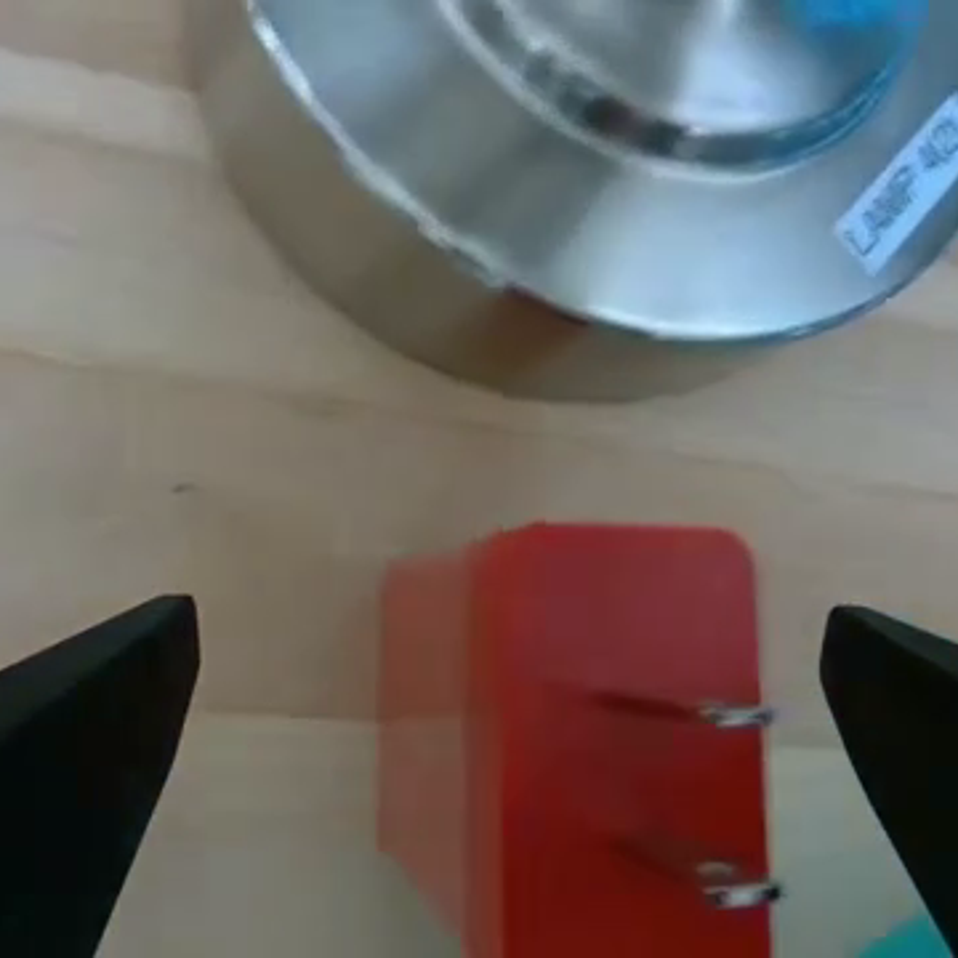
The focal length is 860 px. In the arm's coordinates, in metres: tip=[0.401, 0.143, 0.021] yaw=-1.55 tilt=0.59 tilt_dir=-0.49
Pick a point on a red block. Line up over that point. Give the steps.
Red block: at (592, 706)
Spot straight below the gripper: (505, 638)
Offset right in the image ≈ -0.004 m
Offset up in the image ≈ -0.006 m
Image right, in the arm's axes = (cos(yaw), sin(yaw)) = (cos(-1.55), sin(-1.55)) = (0.021, -1.000)
Image up, in the arm's axes = (-sin(yaw), cos(yaw)) = (1.000, 0.021)
Move = offset right · image right + offset up · image up = -0.004 · (0.021, -1.000) + (-0.006) · (1.000, 0.021) = (-0.006, 0.004) m
Target = tip + move = (0.401, 0.143) + (-0.006, 0.004) = (0.395, 0.147) m
Distance to move = √((-0.006)² + 0.004²) = 0.007 m
Lined up before moving (within 0.02 m)? 0.007 < 0.02, so yes
